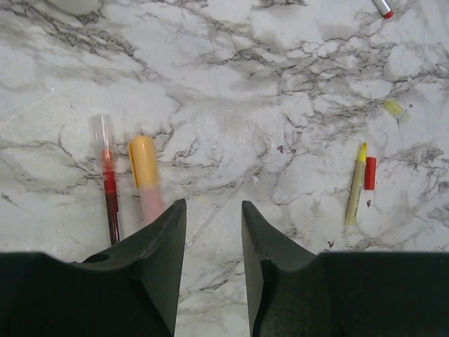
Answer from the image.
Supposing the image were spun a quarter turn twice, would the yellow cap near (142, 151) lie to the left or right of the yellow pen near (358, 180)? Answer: Right
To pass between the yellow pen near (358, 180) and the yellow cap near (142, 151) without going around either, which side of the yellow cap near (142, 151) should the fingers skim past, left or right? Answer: Right
